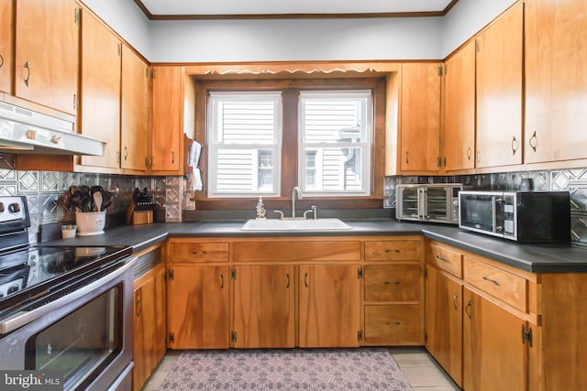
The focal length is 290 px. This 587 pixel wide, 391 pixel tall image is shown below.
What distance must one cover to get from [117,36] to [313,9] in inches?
58.2

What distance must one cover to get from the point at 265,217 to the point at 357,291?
1031 millimetres

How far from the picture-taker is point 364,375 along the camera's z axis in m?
1.91

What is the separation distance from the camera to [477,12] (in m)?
2.05

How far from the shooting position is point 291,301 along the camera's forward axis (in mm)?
2131

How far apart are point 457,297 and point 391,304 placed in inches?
20.0

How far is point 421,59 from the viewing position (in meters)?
2.44

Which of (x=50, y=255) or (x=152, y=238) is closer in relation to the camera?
(x=50, y=255)

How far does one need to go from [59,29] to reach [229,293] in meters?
1.84

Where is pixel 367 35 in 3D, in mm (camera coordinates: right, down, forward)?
(617, -1341, 2430)

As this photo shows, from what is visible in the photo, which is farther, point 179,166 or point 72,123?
point 179,166

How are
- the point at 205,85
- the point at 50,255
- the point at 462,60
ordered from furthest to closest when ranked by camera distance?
the point at 205,85 → the point at 462,60 → the point at 50,255

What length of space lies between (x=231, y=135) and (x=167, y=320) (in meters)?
1.69

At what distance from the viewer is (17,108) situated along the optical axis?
1.04 meters

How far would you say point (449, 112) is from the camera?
2.35 metres

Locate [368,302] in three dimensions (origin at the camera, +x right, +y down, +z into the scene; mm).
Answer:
(553, 794, 2150)

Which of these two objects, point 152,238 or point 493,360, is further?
point 152,238

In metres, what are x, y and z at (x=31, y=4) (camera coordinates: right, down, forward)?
(-1.19, -0.87, 1.32)

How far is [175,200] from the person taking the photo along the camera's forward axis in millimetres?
2643

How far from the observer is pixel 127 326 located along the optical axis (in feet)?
4.87

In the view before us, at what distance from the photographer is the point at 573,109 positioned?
1.35m

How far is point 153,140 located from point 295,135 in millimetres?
1256

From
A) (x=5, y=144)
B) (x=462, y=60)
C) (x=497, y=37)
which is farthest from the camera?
(x=462, y=60)
